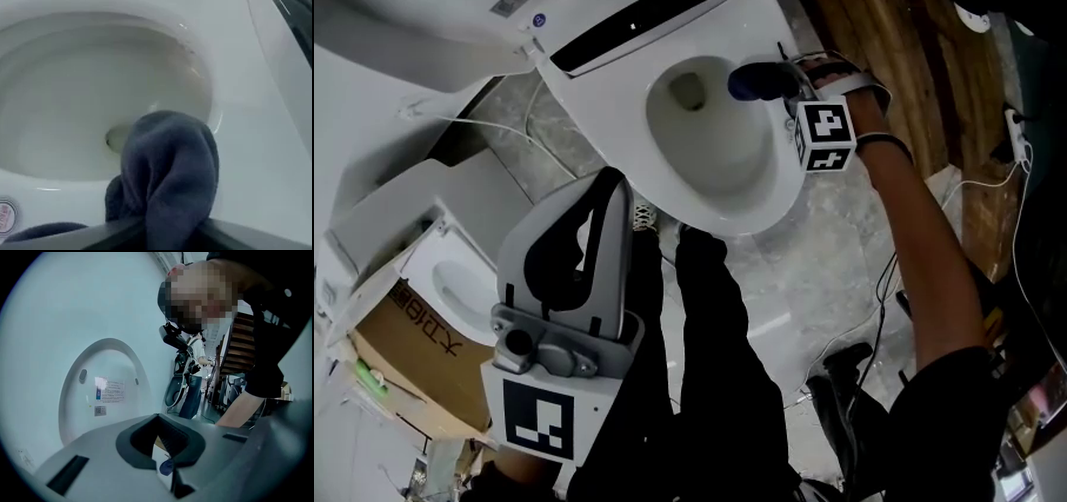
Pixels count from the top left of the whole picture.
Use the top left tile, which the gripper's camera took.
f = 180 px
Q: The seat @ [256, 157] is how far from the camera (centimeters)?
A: 13 cm
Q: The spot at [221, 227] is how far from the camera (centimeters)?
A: 8 cm
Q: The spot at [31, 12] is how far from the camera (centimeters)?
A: 19 cm
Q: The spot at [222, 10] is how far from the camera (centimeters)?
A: 20 cm
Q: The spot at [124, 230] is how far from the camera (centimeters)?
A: 8 cm
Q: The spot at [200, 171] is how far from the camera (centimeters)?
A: 10 cm
